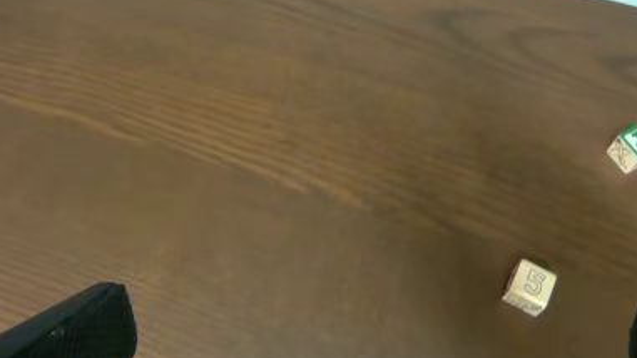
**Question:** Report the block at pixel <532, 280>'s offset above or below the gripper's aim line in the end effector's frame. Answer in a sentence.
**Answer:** The TCP, moving up or down in the gripper's frame to center on the block at pixel <532, 280>, needs to go 22.9 cm down.

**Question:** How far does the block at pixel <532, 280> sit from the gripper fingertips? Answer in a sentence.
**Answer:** The gap from the gripper tips to the block at pixel <532, 280> is around 36.6 cm.

